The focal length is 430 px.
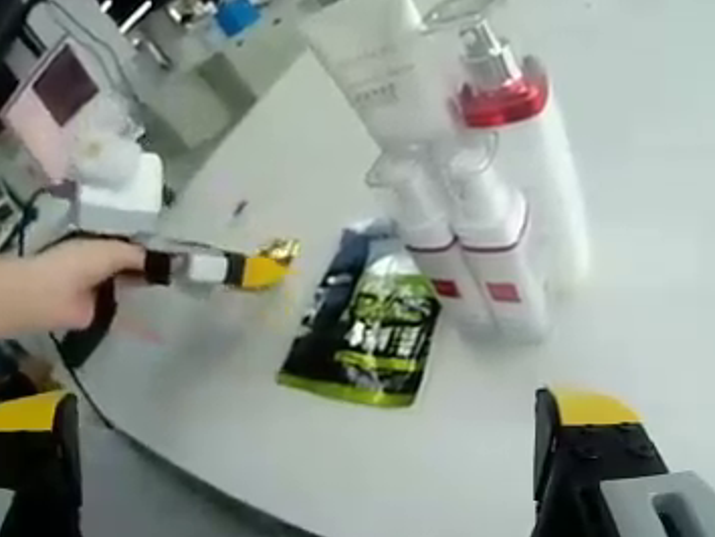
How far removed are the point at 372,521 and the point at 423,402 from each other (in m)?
0.073

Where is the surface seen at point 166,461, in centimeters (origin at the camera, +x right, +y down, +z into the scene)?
(-14.8, 16.2, 29.9)

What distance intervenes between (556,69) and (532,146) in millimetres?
297

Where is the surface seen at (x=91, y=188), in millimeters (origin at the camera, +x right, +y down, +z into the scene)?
(-192, -54, 264)

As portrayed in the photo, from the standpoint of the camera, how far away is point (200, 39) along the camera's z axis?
2.936 meters

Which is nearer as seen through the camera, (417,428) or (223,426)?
(417,428)

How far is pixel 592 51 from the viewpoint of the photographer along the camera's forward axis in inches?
14.26

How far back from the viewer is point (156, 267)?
298 mm

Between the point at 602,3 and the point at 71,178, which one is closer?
the point at 71,178

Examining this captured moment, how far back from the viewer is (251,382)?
1.041 ft

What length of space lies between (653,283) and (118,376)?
498 millimetres

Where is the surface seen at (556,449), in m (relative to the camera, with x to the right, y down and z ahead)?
(0.040, 0.037, 0.074)

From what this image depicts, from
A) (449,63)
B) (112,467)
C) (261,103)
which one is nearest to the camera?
(449,63)

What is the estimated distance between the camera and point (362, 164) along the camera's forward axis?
1.494ft

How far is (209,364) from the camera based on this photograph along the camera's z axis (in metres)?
0.357

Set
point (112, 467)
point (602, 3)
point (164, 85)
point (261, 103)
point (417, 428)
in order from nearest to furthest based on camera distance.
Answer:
point (417, 428), point (112, 467), point (602, 3), point (261, 103), point (164, 85)

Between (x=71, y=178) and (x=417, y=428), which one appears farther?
(x=71, y=178)

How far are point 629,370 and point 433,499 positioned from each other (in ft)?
0.378

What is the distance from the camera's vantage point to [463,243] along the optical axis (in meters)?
0.181

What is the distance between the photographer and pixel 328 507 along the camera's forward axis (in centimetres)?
21.5

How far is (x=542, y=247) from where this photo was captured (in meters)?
0.198

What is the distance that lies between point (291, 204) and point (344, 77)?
0.303 metres

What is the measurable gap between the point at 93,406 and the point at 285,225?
0.306m
